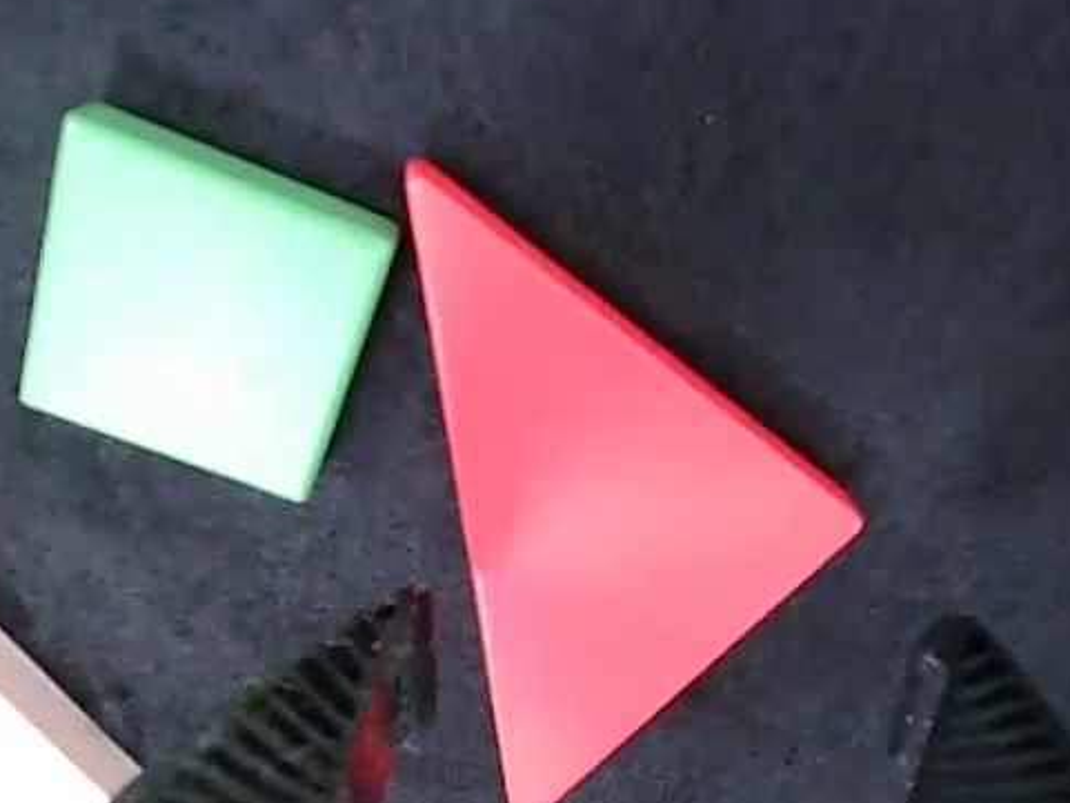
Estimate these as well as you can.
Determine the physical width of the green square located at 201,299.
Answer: 3.7 centimetres
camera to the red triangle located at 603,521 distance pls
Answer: 13.1 centimetres
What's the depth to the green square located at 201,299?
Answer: 11.4 centimetres
